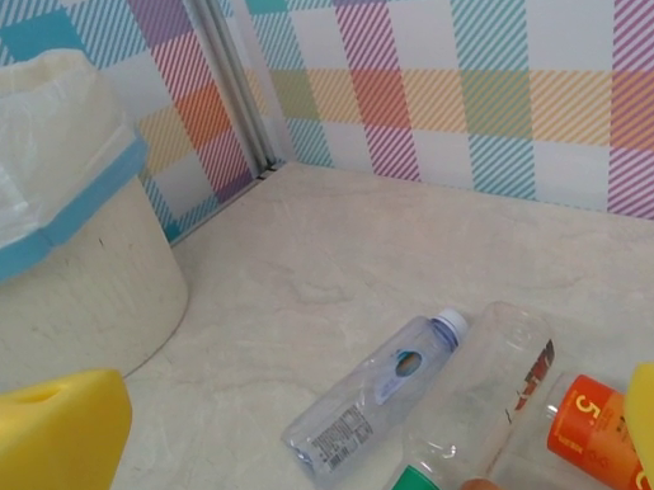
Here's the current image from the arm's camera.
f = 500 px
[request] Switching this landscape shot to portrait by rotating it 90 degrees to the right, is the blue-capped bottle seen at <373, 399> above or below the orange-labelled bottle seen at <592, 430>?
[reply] above
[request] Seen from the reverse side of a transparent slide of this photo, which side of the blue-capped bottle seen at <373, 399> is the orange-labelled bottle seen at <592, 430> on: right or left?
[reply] left
